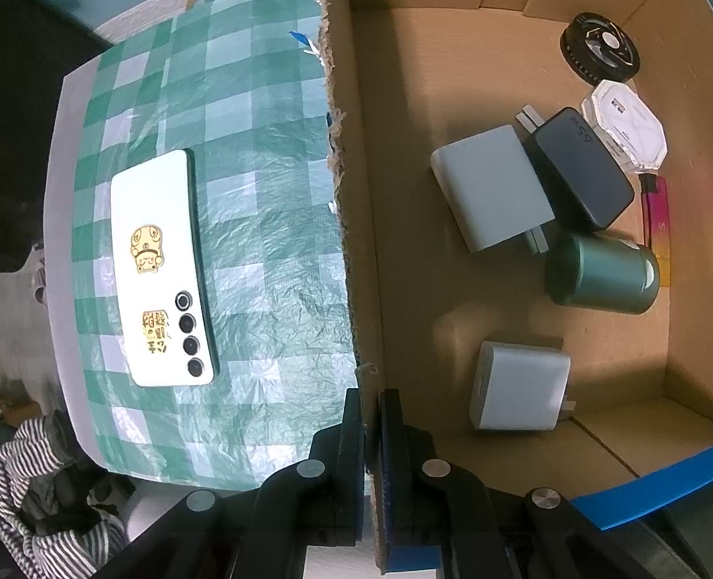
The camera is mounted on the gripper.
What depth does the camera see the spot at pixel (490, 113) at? Approximately 19.2 centimeters.
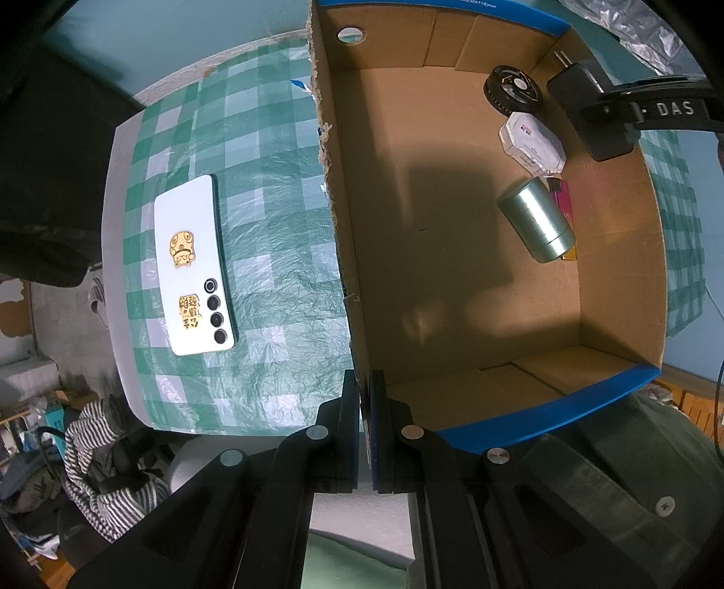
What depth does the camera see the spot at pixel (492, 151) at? Approximately 20.3 centimeters.
